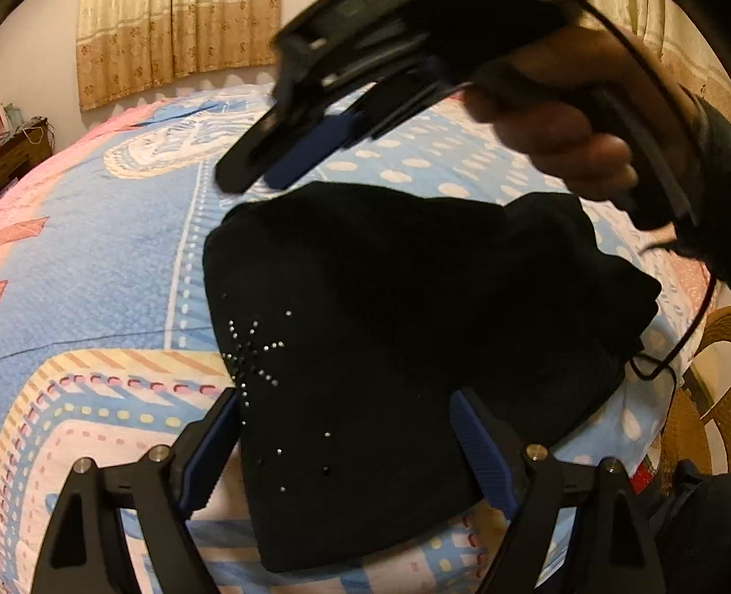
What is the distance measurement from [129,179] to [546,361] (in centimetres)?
43.6

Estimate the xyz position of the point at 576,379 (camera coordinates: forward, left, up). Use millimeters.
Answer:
(124, -111, -41)

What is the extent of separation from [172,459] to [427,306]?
120 mm

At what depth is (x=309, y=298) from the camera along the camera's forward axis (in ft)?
0.410

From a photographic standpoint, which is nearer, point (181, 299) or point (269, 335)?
point (269, 335)

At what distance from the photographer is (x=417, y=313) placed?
135 millimetres

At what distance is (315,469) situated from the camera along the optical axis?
92mm

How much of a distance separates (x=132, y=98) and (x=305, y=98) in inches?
93.22

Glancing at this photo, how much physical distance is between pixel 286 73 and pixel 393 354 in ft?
0.362

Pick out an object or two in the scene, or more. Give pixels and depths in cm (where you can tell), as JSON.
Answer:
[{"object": "wicker chair", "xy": [718, 368]}, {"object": "bedspread", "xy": [86, 294]}, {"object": "rhinestone motif", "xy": [253, 353], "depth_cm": 11.3}, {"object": "cable", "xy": [664, 363]}, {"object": "pants", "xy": [404, 343], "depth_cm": 12.6}]

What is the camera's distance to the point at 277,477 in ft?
0.291

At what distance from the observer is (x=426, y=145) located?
37.6 cm

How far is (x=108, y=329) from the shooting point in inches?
4.90

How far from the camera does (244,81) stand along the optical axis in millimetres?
1583

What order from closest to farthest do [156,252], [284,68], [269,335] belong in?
1. [284,68]
2. [269,335]
3. [156,252]

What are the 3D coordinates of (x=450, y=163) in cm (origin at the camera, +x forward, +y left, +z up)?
(33.2, -10.5, 16.3)

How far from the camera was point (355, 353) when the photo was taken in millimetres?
118

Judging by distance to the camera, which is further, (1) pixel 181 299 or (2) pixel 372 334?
(1) pixel 181 299
